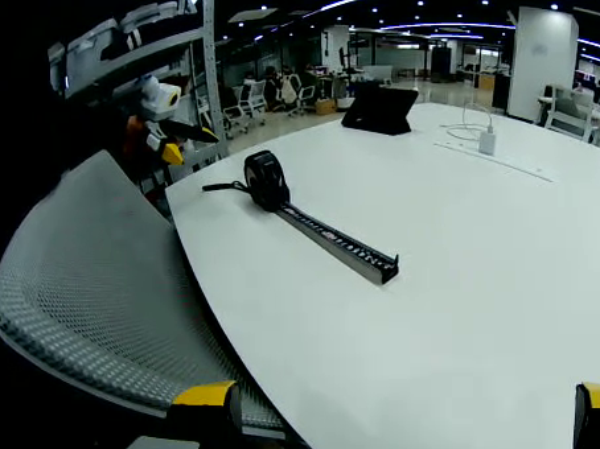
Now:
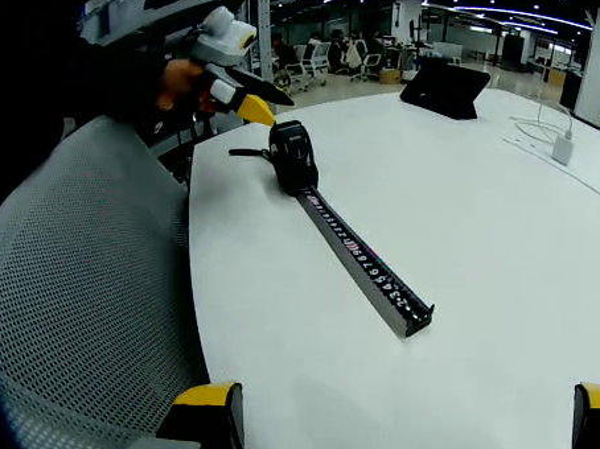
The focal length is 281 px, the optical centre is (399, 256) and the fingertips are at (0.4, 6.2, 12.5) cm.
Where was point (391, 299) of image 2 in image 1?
[367, 261]
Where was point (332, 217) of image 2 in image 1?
[308, 219]
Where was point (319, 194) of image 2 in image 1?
[293, 206]
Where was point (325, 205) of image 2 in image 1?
[300, 212]
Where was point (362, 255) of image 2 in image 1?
[339, 239]
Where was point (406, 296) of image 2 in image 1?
[376, 256]
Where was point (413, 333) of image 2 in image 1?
[387, 280]
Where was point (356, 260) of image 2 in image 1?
[335, 243]
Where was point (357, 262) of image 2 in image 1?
[337, 244]
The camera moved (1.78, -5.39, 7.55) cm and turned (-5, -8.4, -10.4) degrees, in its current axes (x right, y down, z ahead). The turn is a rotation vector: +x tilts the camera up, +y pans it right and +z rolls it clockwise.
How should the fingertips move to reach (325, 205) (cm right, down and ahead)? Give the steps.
Same point in image 1: (300, 212)
Lens distortion: too large to triangulate
Depth ≈ 31.4 cm
Right of the camera ≈ -8.6 cm
Down from the camera ≈ -6.0 cm
Offset = (right, down, depth) - fingertips = (-8.6, -6.0, 31.4) - (0.4, 6.2, 12.5) = (-9.0, -12.2, 18.9) cm
Between the fingers? no
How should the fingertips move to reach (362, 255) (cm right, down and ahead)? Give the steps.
Same point in image 1: (339, 239)
Lens distortion: small
With the camera's turn undone = (339, 239) rotated by (5, 8.4, 10.4) degrees = (387, 208)
Shift in y = 208 - 255 = -47 px
Pixels from centre = 208 - 256 = -48 px
Depth = (focal length * move down - pixels from centre * move ahead) / shift = (281 * (-5.39) - (-48) * 7.55) / (-47) = (-1514.59 - (-362.4)) / (-47) = -1152.19 / (-47) = 24.5 cm
Right of the camera = (x - centre x) * depth / focal length = (362 - 399) * 24.5 / 281 = -3.2 cm
Down from the camera = (y - centre y) * depth / focal length = (255 - 256) * 24.5 / 281 = -0.1 cm
Offset = (right, down, depth) - fingertips = (-3.2, -0.1, 24.5) - (0.4, 6.2, 12.5) = (-3.6, -6.3, 12.0) cm
Between the fingers? no
